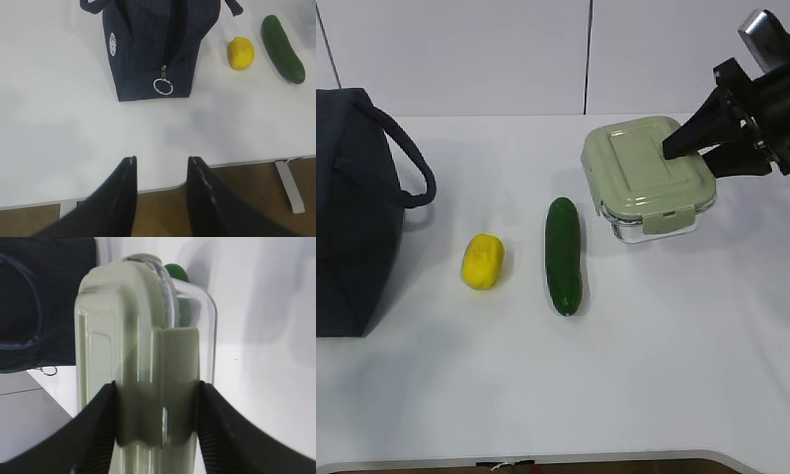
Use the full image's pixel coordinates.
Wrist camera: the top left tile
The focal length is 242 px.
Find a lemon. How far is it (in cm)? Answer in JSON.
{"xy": [240, 52], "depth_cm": 44.9}
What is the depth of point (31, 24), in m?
0.47
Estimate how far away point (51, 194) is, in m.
0.32
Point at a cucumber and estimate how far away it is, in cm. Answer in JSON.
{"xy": [282, 48], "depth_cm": 45.5}
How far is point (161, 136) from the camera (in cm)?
38.2
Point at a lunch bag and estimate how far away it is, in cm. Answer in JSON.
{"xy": [153, 47], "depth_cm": 31.2}
